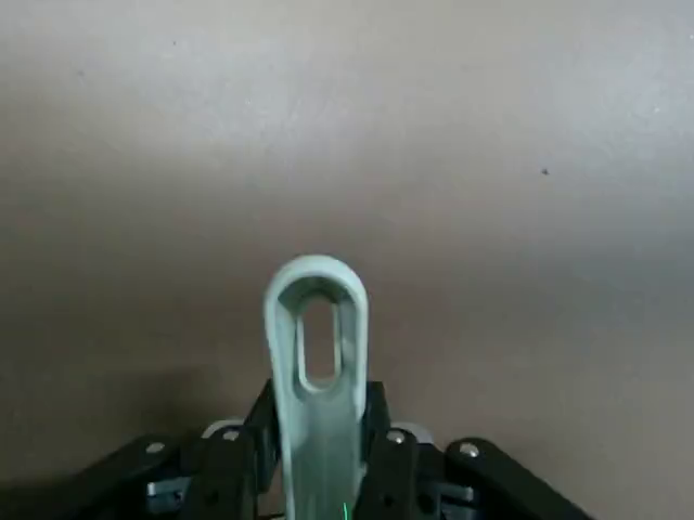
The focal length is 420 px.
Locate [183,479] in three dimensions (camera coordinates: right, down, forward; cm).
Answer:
(-3.8, 4.9, 9.5)

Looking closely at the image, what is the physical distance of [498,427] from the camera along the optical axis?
0.237 m

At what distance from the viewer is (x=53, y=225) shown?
0.800 feet

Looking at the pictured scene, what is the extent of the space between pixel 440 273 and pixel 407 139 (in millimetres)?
80

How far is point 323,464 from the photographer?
142 millimetres

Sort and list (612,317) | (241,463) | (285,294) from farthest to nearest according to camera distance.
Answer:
1. (612,317)
2. (285,294)
3. (241,463)

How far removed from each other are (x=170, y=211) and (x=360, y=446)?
177 millimetres

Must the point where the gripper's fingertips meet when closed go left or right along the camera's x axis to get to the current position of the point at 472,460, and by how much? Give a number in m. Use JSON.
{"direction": "right", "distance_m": 0.037}

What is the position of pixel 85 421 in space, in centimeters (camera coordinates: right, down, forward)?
(-15.1, 9.0, 23.9)

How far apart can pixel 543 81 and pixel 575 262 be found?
10.7cm

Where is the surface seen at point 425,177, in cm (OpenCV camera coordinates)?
(4.4, -5.1, 24.3)

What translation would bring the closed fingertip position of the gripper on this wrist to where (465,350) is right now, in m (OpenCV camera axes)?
(0.075, -0.003, 0.083)

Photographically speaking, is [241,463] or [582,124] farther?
[582,124]

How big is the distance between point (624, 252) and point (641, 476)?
126 mm

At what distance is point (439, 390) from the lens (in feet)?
0.781

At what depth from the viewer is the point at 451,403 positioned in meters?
0.238

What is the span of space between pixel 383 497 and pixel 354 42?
24.3 cm

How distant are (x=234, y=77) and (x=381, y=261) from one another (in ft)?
0.454

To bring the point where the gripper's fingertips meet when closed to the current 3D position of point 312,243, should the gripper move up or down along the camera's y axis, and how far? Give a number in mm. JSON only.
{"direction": "up", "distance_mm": 64}

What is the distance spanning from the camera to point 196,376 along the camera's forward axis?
0.787 ft

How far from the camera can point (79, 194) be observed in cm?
24.5

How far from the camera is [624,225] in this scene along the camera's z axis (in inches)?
9.48

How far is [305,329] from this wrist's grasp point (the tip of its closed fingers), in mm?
87

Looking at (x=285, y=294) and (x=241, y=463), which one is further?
(x=285, y=294)

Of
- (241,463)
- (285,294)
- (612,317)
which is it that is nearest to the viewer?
(241,463)

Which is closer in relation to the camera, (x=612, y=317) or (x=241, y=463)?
(x=241, y=463)

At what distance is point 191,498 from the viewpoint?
7.8 cm
